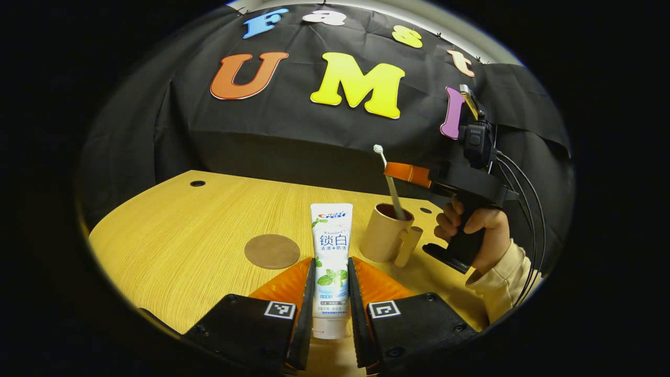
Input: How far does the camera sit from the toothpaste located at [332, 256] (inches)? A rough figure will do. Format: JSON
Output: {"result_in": 5}
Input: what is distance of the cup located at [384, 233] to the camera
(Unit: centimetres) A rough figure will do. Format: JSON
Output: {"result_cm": 23}
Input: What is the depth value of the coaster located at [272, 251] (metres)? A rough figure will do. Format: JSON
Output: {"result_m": 0.24}
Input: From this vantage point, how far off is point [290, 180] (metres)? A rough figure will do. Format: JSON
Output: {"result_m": 0.58}
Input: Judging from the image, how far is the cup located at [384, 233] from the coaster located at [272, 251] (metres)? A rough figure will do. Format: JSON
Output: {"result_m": 0.18}
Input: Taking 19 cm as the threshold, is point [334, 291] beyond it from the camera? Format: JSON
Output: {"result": false}
